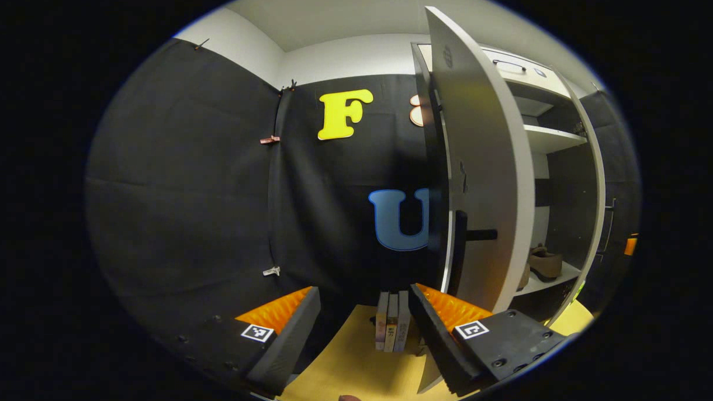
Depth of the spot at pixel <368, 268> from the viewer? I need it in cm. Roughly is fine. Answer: ~88 centimetres
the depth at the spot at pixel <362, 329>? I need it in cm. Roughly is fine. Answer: ~64 centimetres
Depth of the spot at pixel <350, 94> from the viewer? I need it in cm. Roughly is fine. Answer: ~88 centimetres
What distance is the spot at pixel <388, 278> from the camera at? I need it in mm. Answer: ~875 millimetres
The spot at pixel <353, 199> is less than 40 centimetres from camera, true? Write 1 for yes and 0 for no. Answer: 0
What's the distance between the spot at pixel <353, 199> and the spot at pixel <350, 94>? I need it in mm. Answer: ~665 millimetres
